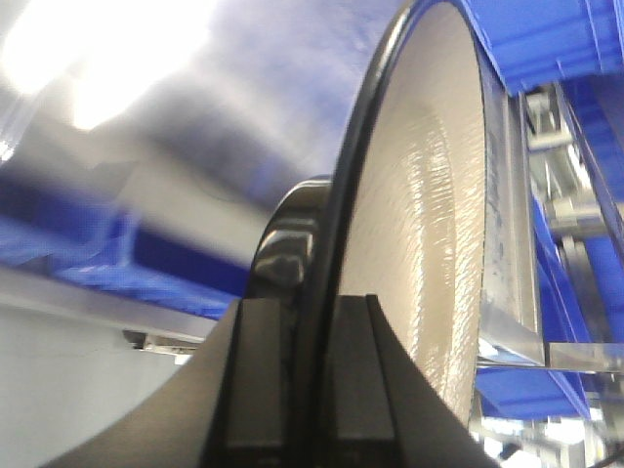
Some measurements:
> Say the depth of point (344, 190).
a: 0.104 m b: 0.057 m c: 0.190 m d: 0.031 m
a
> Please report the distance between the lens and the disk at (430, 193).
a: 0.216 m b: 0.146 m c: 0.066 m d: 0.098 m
a
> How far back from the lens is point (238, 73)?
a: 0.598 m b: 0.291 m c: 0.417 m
b
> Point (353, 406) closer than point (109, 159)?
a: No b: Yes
b
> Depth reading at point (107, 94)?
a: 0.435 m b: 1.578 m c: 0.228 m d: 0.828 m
c
